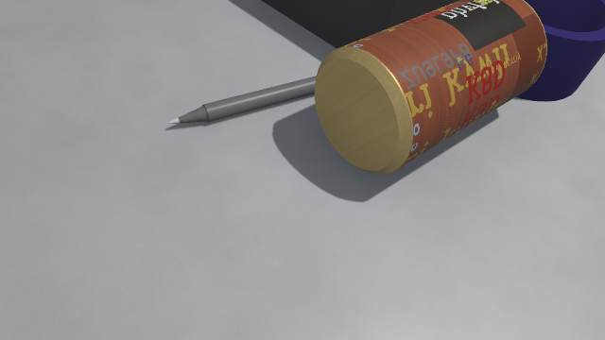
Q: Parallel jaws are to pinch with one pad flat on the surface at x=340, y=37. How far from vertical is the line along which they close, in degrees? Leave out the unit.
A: 90
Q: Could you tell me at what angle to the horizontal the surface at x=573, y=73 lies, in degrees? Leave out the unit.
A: 90
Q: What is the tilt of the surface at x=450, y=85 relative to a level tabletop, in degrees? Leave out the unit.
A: 45
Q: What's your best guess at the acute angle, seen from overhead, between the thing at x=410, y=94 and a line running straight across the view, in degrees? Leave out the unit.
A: 39
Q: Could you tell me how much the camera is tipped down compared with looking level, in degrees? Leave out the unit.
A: 50
